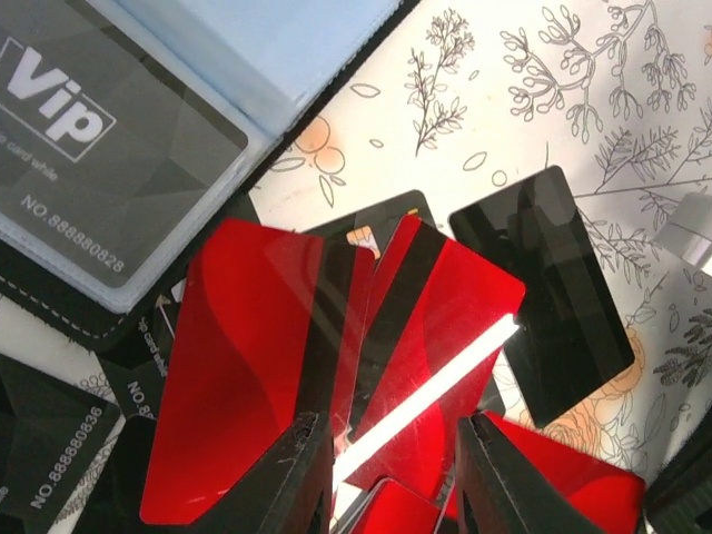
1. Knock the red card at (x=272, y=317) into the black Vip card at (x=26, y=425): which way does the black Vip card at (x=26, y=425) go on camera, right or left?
left
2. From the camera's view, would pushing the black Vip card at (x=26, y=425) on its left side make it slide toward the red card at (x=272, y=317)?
yes
